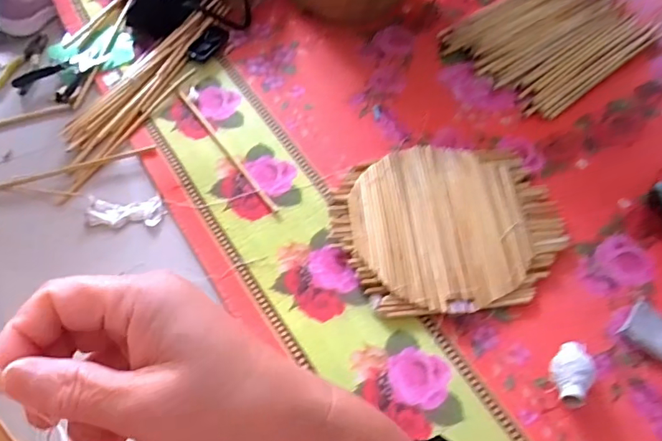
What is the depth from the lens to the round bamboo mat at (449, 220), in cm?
86.8
